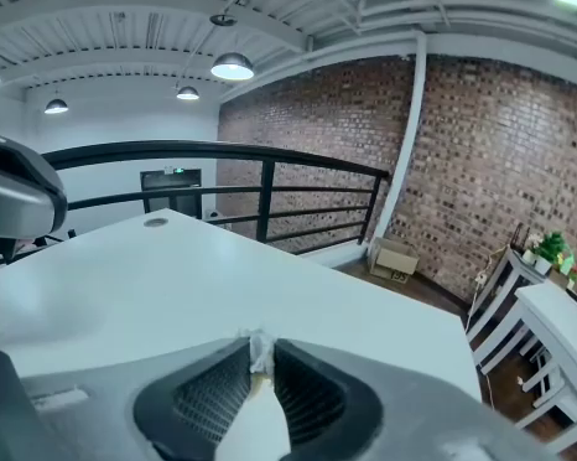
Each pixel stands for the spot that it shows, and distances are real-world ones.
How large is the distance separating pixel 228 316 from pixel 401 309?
26.8cm

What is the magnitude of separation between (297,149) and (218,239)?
290.4cm

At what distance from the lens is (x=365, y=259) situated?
2.078 metres

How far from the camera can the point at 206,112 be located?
4.646 m

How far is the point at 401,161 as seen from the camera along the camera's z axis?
174.5 cm

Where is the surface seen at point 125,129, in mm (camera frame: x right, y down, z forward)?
(-3932, -2643, 3411)

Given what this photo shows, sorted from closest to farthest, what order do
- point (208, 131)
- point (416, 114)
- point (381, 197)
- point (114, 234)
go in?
1. point (114, 234)
2. point (416, 114)
3. point (381, 197)
4. point (208, 131)

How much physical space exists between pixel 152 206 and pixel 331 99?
5367 mm

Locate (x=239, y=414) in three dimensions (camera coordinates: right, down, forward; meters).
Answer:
(-0.037, 0.154, 0.112)

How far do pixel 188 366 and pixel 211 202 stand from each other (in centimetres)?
653.3

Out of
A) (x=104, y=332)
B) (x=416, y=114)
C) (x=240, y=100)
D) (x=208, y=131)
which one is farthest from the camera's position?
(x=208, y=131)

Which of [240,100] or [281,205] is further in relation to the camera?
[240,100]

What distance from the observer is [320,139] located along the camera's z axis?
8.559 feet

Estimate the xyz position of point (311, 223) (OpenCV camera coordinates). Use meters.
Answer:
(0.364, -0.109, 2.993)

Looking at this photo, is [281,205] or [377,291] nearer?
[377,291]

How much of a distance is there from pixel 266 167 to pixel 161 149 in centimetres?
55.6

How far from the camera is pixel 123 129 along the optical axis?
11.035 feet

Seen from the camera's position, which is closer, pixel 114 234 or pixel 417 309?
pixel 417 309

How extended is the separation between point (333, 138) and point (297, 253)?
1.773m

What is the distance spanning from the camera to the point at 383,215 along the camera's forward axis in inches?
77.34

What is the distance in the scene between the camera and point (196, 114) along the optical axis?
4492 millimetres

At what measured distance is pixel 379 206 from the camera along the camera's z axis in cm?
214.2

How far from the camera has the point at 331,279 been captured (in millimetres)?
319
